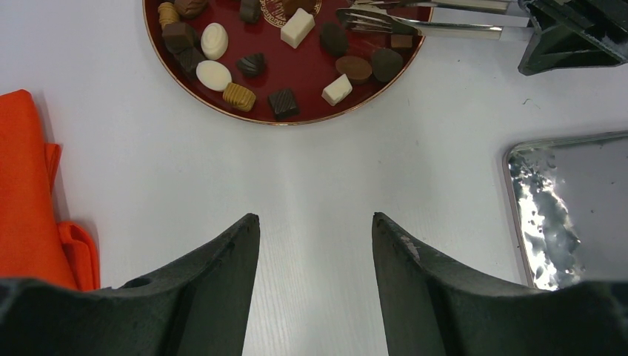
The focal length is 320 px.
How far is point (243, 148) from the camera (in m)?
0.328
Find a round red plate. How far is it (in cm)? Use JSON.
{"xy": [301, 67], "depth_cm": 33.6}
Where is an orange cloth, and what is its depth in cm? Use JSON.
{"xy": [49, 252], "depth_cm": 29.6}
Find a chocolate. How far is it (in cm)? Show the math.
Position in the image: (334, 41)
Endpoints: (334, 23), (334, 55)
Span in the image = 55 - 23 = 32 px
Physical span ≈ 3.4 cm
Distance from the camera = focal length × physical span / span in the image = 320 × 3.4 / 32 = 34.0 cm
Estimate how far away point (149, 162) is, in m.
0.328
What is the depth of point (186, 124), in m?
0.333
